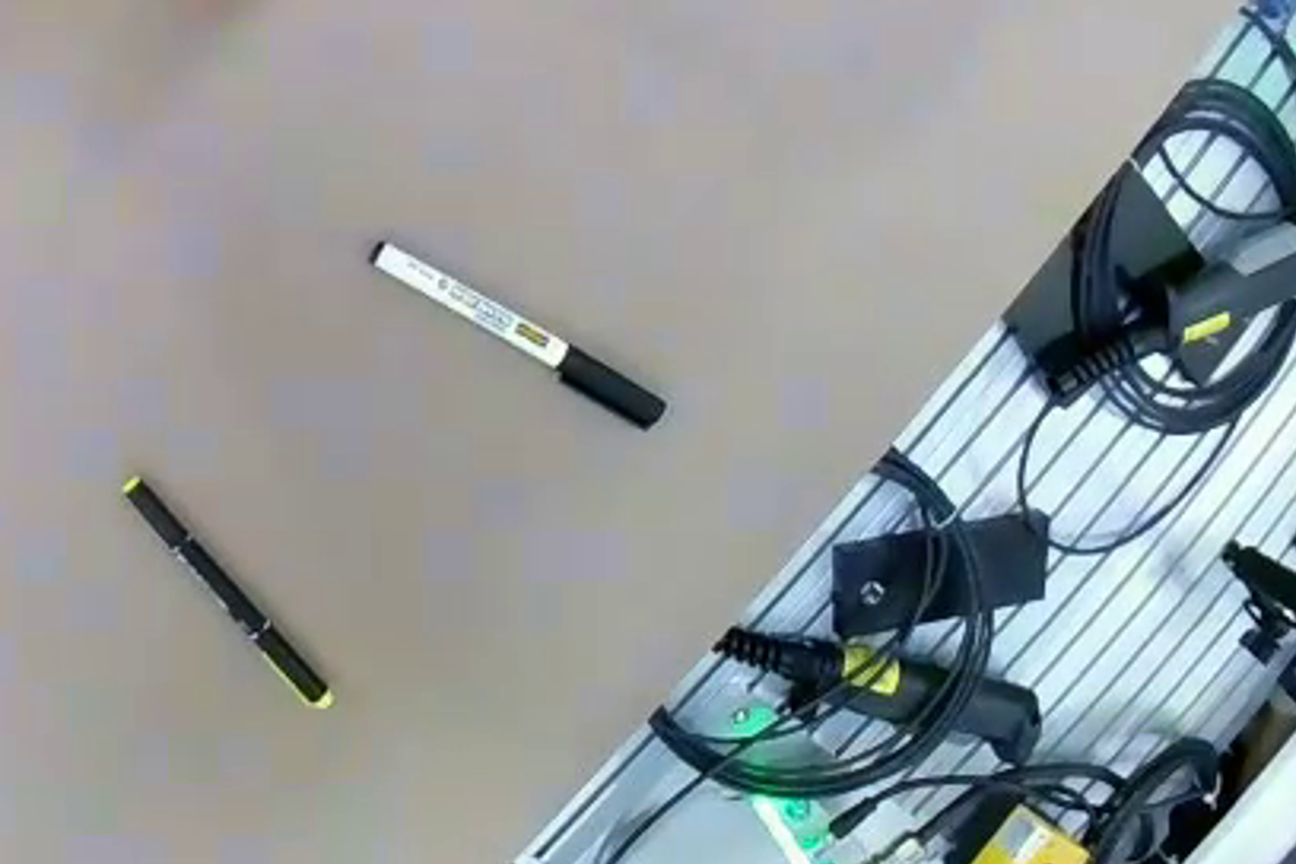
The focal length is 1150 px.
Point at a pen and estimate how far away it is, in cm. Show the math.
Pixel: (227, 592)
Edge pixels: (127, 482), (326, 704)
Span in the image = √((326 − 127)² + (704 − 482)²) = 298 px
True span ≈ 13.3 cm
Distance from the camera = focal length × true span ÷ span in the image = 1150 × 13.3 ÷ 298 = 51.3 cm
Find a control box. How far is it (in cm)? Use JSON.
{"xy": [1002, 837], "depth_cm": 75.5}
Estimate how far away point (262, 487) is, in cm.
47.4
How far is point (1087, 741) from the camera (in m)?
0.790
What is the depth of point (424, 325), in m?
0.457
